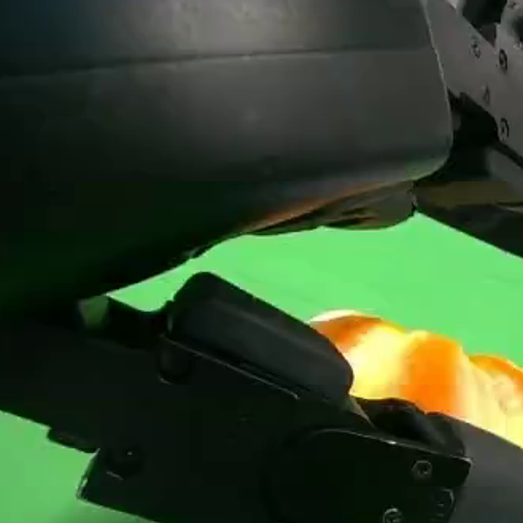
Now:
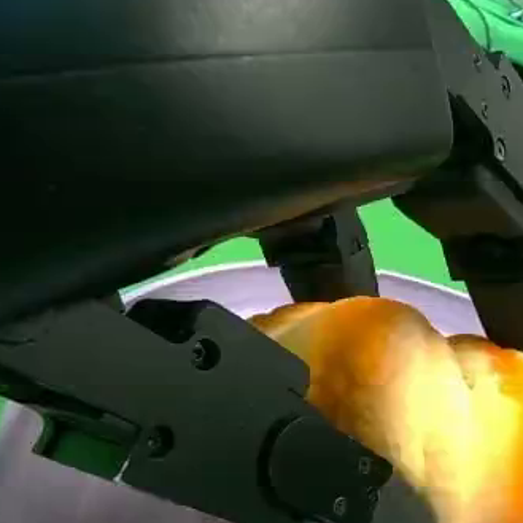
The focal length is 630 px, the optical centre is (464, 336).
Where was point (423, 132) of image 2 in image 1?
on the gripper
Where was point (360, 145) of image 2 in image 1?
on the gripper
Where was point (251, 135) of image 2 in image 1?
on the gripper
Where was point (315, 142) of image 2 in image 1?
on the gripper
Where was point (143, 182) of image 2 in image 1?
on the gripper
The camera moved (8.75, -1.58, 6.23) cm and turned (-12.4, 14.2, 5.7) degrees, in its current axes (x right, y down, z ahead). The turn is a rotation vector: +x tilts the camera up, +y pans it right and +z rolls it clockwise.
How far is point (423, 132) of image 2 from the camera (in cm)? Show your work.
In image 1: it moves with the camera, so can't triangulate
Depth ~ 8.4 cm
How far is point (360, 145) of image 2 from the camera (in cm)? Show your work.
In image 1: it moves with the camera, so can't triangulate
Depth ~ 7.5 cm
